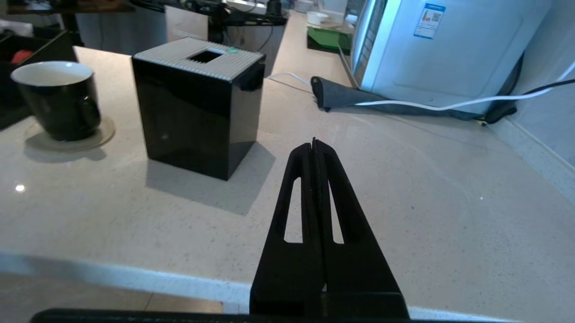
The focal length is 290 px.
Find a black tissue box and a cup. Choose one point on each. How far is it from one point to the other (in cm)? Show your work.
Black tissue box: at (197, 103), depth: about 35.3 cm
Cup: at (56, 99), depth: about 37.9 cm
Difference in the image plane: about 19.8 cm
Depth difference = 37.9 - 35.3 = 2.6 cm
Distance = sqrt(difference in the image plane^2 + depth difference^2) = sqrt(19.8^2 + 2.6^2) = 20.0 cm
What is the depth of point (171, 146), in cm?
40.4
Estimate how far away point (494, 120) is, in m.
0.728
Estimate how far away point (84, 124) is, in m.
0.423
